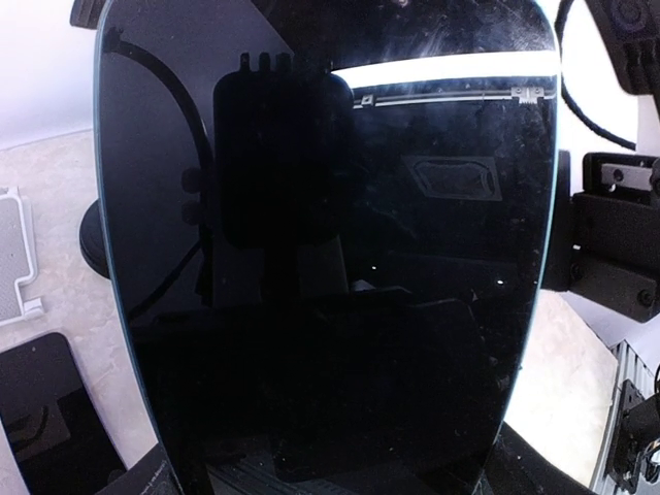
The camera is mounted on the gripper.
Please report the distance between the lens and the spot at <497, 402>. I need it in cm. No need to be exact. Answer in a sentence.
The distance between the lens and the spot at <497, 402> is 6 centimetres.
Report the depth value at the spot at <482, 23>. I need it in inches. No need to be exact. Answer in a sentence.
Looking through the camera, the spot at <482, 23> is about 2 inches away.
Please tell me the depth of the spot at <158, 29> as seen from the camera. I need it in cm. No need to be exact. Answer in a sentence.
Along the camera's viewing axis, the spot at <158, 29> is 4 centimetres out.
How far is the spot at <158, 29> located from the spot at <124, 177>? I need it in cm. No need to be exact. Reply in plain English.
Straight-line distance, the spot at <158, 29> to the spot at <124, 177>: 2 centimetres.
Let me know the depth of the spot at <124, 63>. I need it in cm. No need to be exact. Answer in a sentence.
Along the camera's viewing axis, the spot at <124, 63> is 4 centimetres out.
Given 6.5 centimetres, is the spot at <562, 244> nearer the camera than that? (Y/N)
N
